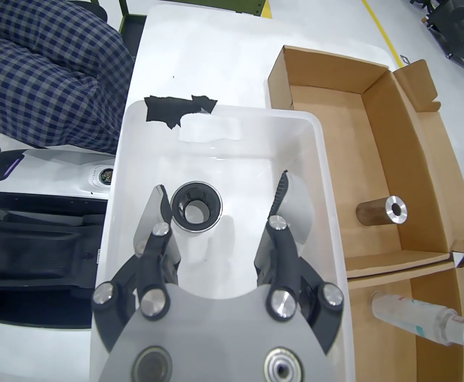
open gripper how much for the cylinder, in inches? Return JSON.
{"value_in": 1.5}

